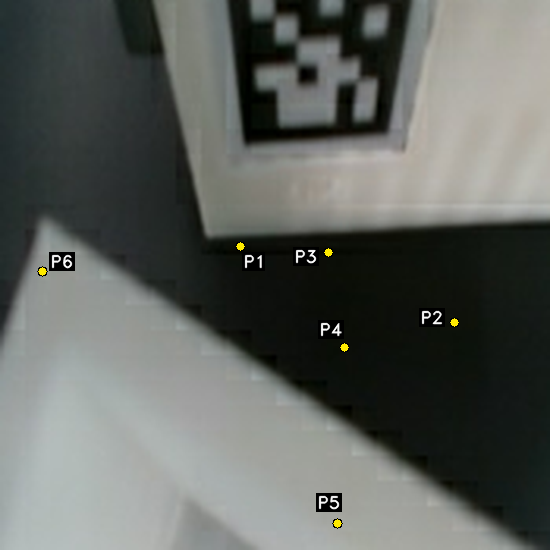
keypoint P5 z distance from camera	0.033 m
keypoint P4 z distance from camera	0.080 m
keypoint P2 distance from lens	0.080 m
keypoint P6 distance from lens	0.038 m
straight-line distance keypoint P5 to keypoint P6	0.024 m
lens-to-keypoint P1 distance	0.085 m
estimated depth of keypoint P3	0.084 m
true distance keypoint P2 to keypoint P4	0.018 m
